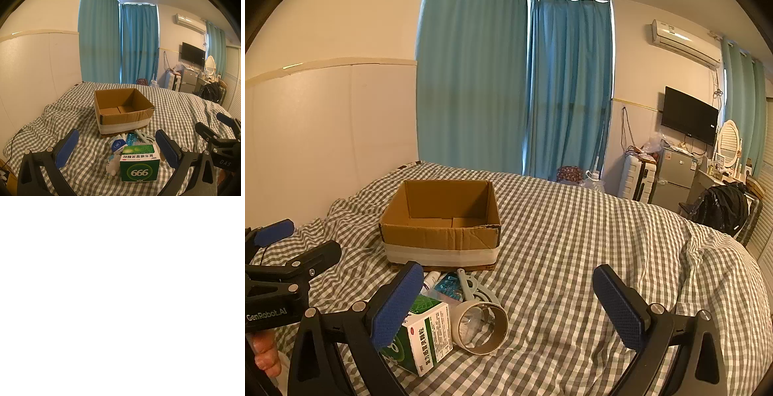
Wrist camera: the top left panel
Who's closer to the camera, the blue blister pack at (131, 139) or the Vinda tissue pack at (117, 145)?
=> The Vinda tissue pack, I think.
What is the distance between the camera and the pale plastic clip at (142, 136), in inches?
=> Around 13.2 in.
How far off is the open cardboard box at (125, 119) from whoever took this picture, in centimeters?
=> Estimated at 30.4 cm.
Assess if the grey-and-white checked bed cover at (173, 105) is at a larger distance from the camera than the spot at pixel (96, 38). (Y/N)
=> N
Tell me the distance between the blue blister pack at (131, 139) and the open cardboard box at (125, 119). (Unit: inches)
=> Around 4.0 in.
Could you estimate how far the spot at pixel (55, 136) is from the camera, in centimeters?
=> Depth: 32.5 cm.
